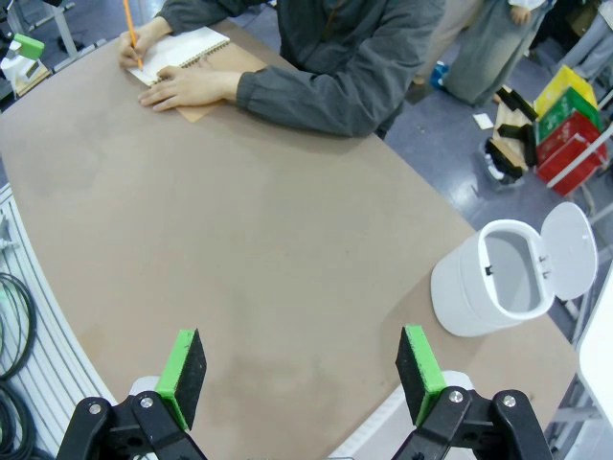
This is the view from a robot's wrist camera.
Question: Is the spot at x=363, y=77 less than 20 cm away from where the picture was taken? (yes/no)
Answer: no

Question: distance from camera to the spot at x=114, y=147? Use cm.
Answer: 52.7 cm

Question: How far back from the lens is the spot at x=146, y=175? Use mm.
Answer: 514 mm

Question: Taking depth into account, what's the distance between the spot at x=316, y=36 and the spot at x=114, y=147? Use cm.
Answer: 47.8 cm

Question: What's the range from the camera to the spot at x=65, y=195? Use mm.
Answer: 481 mm

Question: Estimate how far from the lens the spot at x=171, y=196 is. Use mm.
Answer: 505 mm

